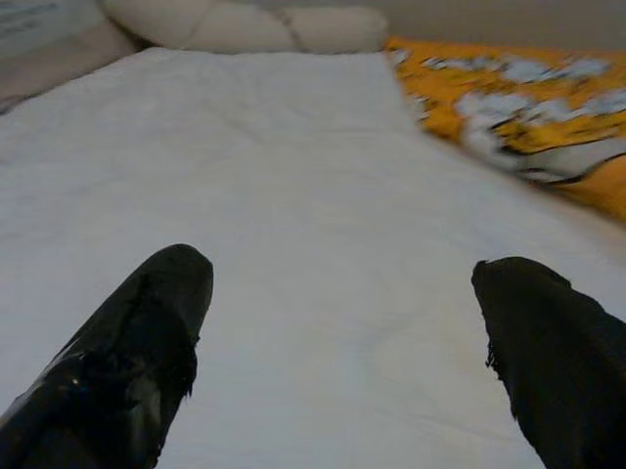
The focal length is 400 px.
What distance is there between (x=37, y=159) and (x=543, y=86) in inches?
35.77

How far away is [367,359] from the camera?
0.989 ft

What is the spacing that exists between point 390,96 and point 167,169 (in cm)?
45.7

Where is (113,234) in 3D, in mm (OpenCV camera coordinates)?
(-213, 1, 422)

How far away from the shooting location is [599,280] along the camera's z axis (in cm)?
36.6

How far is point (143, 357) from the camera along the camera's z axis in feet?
0.214

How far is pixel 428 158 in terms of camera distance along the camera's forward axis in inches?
22.02

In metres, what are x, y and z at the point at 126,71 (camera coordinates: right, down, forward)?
(-0.427, -0.368, 0.900)

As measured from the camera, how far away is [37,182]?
507 mm

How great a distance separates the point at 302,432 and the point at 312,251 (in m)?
0.179

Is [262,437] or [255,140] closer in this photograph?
[262,437]

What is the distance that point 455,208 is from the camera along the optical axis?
0.459m

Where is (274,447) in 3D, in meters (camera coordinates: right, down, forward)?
(-0.025, 0.137, 0.253)

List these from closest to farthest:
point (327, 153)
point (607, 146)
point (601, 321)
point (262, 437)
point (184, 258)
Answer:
point (601, 321), point (184, 258), point (262, 437), point (607, 146), point (327, 153)

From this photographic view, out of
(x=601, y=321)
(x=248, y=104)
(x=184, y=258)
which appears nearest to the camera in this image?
(x=601, y=321)

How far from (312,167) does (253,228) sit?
0.501 ft

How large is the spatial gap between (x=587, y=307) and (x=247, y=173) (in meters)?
0.488

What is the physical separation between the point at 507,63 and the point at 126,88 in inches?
33.79

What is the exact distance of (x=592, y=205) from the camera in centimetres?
44.6

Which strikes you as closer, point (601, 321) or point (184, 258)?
point (601, 321)

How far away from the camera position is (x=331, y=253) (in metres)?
0.397

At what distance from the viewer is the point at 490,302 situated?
96 mm

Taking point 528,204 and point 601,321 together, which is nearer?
point 601,321
